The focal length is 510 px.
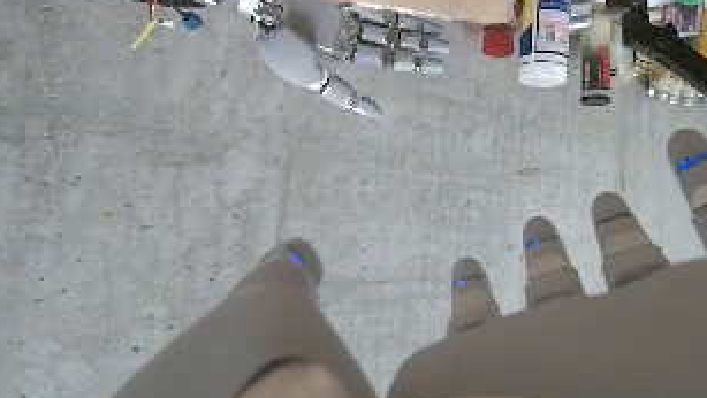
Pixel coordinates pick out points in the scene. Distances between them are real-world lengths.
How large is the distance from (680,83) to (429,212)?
0.956 meters

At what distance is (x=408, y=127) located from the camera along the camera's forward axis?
1144 mm

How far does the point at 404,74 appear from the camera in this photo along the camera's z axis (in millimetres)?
1130

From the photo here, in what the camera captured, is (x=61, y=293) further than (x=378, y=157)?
No

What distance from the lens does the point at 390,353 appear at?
115.9cm

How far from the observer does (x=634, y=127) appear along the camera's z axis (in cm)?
166.1

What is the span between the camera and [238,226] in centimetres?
97.6

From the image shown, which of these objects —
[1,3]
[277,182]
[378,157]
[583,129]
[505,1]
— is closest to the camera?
[505,1]

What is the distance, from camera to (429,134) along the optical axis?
3.859 ft

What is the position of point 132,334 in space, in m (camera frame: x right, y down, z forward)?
(-0.347, 0.199, 0.906)

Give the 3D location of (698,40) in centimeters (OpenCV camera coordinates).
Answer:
(83.7, -35.4, 110.5)

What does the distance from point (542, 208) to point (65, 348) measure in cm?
113.2

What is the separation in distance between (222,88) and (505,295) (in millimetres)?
867

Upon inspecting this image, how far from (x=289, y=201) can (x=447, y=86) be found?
464 millimetres

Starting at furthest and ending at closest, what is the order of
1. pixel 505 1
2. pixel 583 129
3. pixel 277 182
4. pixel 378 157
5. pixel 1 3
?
pixel 583 129
pixel 378 157
pixel 277 182
pixel 1 3
pixel 505 1

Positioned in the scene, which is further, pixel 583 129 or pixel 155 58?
pixel 583 129

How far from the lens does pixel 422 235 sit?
46.68 inches

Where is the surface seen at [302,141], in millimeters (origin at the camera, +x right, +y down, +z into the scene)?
(-92, -106, 1025)

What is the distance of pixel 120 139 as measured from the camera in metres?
0.886

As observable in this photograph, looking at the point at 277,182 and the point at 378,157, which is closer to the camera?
the point at 277,182

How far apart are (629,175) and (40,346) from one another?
166.0 centimetres

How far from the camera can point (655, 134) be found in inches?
68.76

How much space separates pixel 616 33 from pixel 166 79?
39.92 inches
